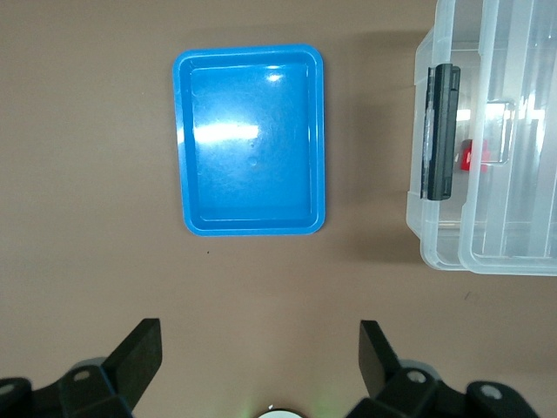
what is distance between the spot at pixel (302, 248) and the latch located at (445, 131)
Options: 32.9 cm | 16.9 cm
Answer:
32.9 cm
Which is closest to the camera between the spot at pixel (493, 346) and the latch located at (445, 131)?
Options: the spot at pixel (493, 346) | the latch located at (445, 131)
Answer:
the latch located at (445, 131)
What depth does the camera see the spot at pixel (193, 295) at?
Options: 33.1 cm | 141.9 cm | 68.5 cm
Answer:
68.5 cm
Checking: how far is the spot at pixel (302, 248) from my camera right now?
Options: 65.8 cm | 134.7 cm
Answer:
65.8 cm
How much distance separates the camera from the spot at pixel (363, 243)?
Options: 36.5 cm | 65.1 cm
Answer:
65.1 cm
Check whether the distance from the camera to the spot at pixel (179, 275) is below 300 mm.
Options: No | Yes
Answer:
No
